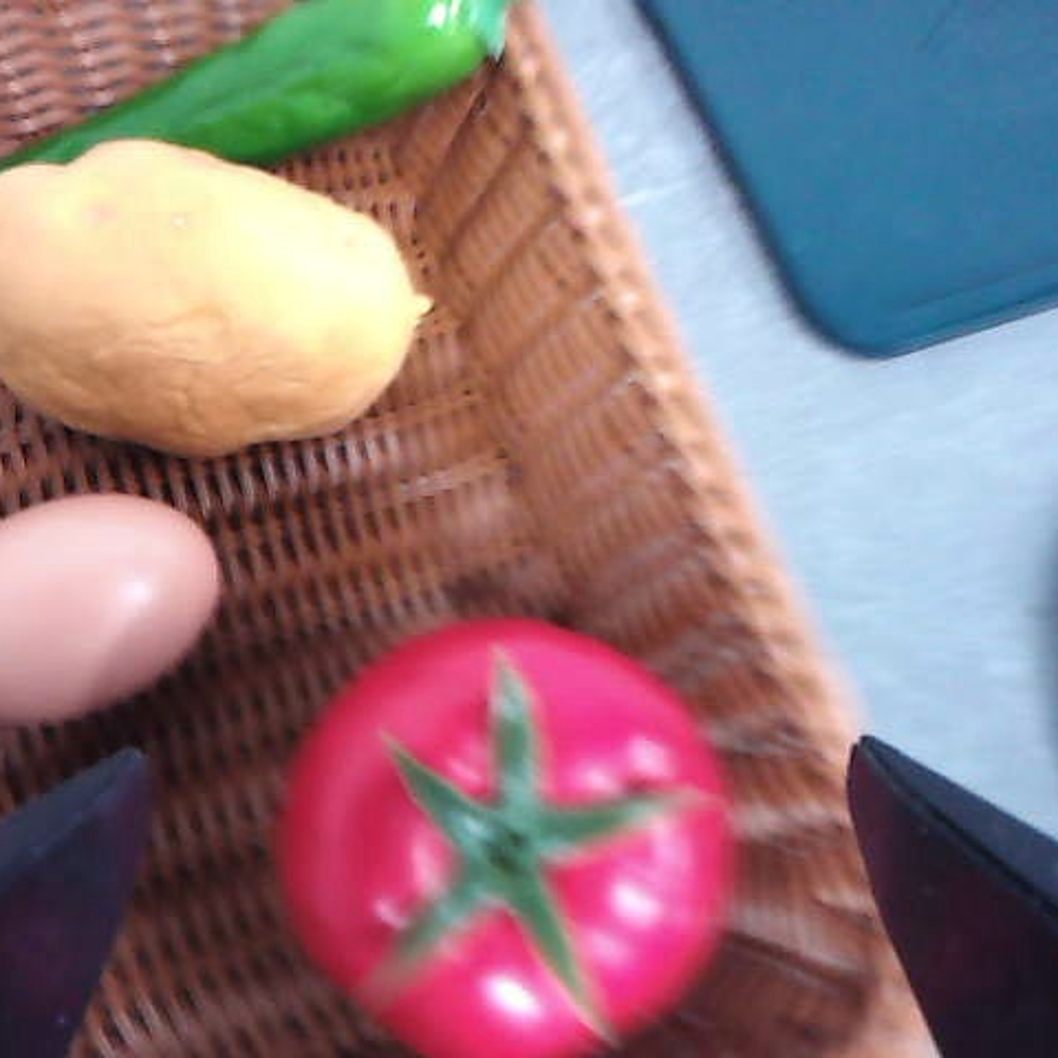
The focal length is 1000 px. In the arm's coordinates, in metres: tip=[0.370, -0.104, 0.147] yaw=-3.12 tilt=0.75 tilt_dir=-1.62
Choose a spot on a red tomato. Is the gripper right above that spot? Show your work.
Red tomato: at (508, 843)
Spot straight below the gripper: (493, 814)
Offset right in the picture ≈ 0.002 m
Offset up in the picture ≈ -0.004 m
Picture right, in the arm's axes = (cos(yaw), sin(yaw)) = (cos(-3.12), sin(-3.12)) = (-1.000, -0.022)
Picture up, in the arm's axes = (-sin(yaw), cos(yaw)) = (0.022, -1.000)
Move = offset right · picture right + offset up · picture up = 0.002 · (-1.000, -0.022) + (-0.004) · (0.022, -1.000) = (-0.002, 0.004) m
Goal = tip + move = (0.370, -0.104) + (-0.002, 0.004) = (0.368, -0.100) m
Distance to move = √((-0.002)² + 0.004²) = 0.004 m
Lined up (within 0.02 m)? 0.004 < 0.02, so yes
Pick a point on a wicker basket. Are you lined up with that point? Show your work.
Wicker basket: at (618, 422)
Spot straight below the gripper: (493, 814)
Offset right in the picture ≈ 0.029 m
Offset up in the picture ≈ 0.087 m
Picture right, in the arm's axes = (cos(yaw), sin(yaw)) = (cos(-3.12), sin(-3.12)) = (-1.000, -0.022)
Picture up, in the arm's axes = (-sin(yaw), cos(yaw)) = (0.022, -1.000)
Move = offset right · picture right + offset up · picture up = 0.029 · (-1.000, -0.022) + 0.087 · (0.022, -1.000) = (-0.027, -0.088) m
Goal = tip + move = (0.370, -0.104) + (-0.027, -0.088) = (0.343, -0.192) m
Distance to move = √((-0.027)² + (-0.088)²) = 0.092 m
Lined up (within 0.02 m)? 0.092 ≥ 0.02, so no
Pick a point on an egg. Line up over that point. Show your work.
Egg: at (67, 607)
Spot straight below the gripper: (493, 814)
Offset right in the picture ≈ -0.083 m
Offset up in the picture ≈ 0.044 m
Picture right, in the arm's axes = (cos(yaw), sin(yaw)) = (cos(-3.12), sin(-3.12)) = (-1.000, -0.022)
Picture up, in the arm's axes = (-sin(yaw), cos(yaw)) = (0.022, -1.000)
Move = offset right · picture right + offset up · picture up = -0.083 · (-1.000, -0.022) + 0.044 · (0.022, -1.000) = (0.084, -0.042) m
Goal = tip + move = (0.370, -0.104) + (0.084, -0.042) = (0.454, -0.146) m
Distance to move = √(0.084² + (-0.042)²) = 0.094 m
Lined up before the move (within 0.02 m)? 0.094 ≥ 0.02, so no
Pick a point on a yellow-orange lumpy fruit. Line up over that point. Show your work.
Yellow-orange lumpy fruit: at (186, 294)
Spot straight below the gripper: (493, 814)
Offset right in the picture ≈ -0.061 m
Offset up in the picture ≈ 0.102 m
Picture right, in the arm's axes = (cos(yaw), sin(yaw)) = (cos(-3.12), sin(-3.12)) = (-1.000, -0.022)
Picture up, in the arm's axes = (-sin(yaw), cos(yaw)) = (0.022, -1.000)
Move = offset right · picture right + offset up · picture up = -0.061 · (-1.000, -0.022) + 0.102 · (0.022, -1.000) = (0.063, -0.101) m
Goal = tip + move = (0.370, -0.104) + (0.063, -0.101) = (0.433, -0.205) m
Distance to move = √(0.063² + (-0.101)²) = 0.119 m
Lined up before the move (within 0.02 m)? 0.119 ≥ 0.02, so no
